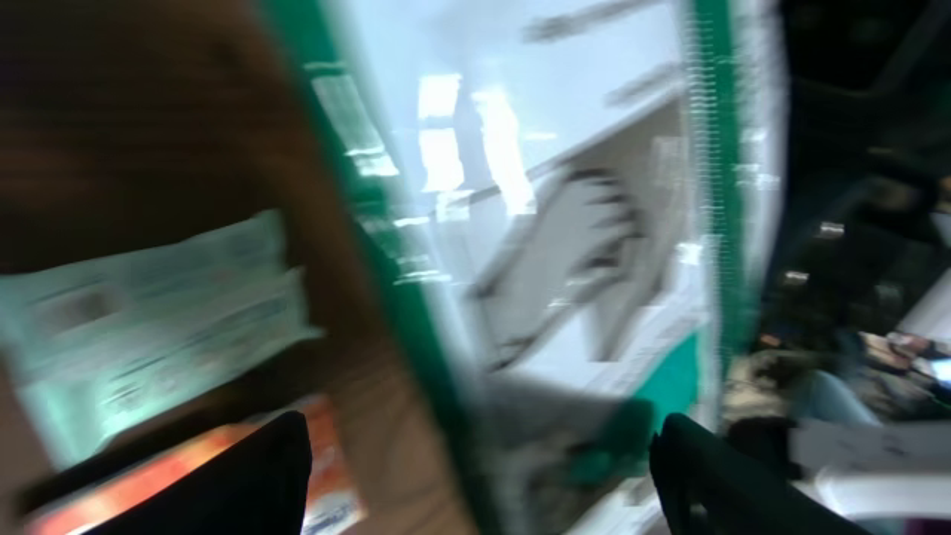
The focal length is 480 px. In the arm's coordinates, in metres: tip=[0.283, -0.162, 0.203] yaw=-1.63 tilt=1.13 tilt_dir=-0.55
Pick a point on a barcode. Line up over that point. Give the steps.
Barcode: at (75, 311)
Spot straight below the gripper: (164, 476)
Error right in the image ≈ -0.058 m
Error up in the image ≈ 0.064 m
Image right, in the arm's axes = (cos(yaw), sin(yaw)) = (cos(-1.63), sin(-1.63)) = (-0.059, -0.998)
Image up, in the arm's axes = (-sin(yaw), cos(yaw)) = (0.998, -0.059)
Move = error right × image right + error up × image up = -0.058 × (-0.059, -0.998) + 0.064 × (0.998, -0.059) = (0.067, 0.054) m
New position = tip + move = (0.283, -0.162) + (0.067, 0.054) = (0.350, -0.108) m
Length of the move = √(0.067² + 0.054²) = 0.086 m
Lined up to begin with (within 0.02 m)? 0.086 ≥ 0.02, so no
